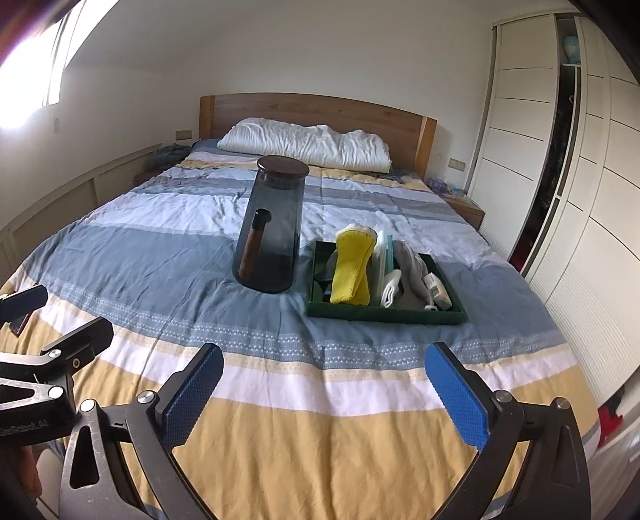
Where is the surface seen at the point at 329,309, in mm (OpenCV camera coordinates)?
(10, 58, 423)

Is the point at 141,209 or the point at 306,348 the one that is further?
the point at 141,209

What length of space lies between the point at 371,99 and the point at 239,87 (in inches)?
39.84

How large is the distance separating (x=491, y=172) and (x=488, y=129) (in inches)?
16.13

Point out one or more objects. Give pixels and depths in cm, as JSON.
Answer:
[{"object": "green tray", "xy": [384, 314], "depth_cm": 42.9}]

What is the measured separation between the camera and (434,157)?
1752 mm

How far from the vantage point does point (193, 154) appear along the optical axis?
1364 millimetres

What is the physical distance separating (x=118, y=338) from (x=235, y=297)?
0.239 metres

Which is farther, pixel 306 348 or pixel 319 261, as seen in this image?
pixel 319 261

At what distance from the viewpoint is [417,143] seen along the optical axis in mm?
1623

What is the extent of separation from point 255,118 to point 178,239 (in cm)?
130.9

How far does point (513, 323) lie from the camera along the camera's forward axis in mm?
464

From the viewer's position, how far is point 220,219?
694 mm

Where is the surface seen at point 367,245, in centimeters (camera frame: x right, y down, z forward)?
(8.7, -6.0, 48.0)

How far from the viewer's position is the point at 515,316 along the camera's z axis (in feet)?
1.590

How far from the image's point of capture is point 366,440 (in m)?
0.265

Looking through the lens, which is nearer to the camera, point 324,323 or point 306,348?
point 306,348

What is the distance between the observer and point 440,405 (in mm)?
306
